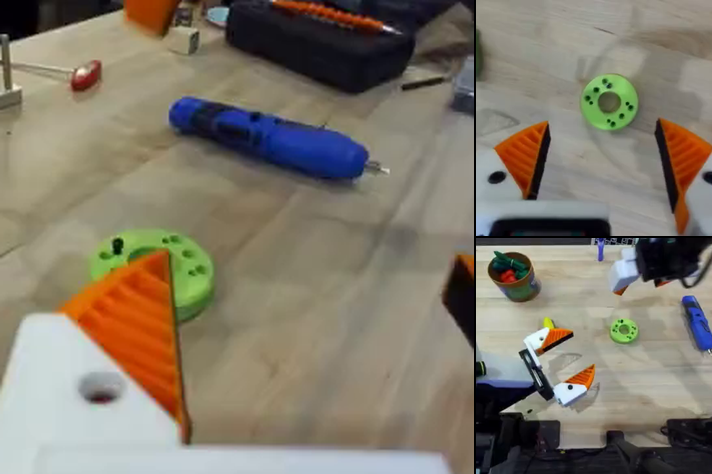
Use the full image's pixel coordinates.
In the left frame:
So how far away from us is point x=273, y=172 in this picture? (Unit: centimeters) That's 59.8 cm.
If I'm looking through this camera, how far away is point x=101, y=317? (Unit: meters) The depth is 0.159 m.
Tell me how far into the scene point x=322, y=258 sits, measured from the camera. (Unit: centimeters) 49.3 cm or so.
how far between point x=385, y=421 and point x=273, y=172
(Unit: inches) Best guess: 11.6 in.
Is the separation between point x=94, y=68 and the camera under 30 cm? no
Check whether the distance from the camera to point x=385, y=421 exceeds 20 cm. yes
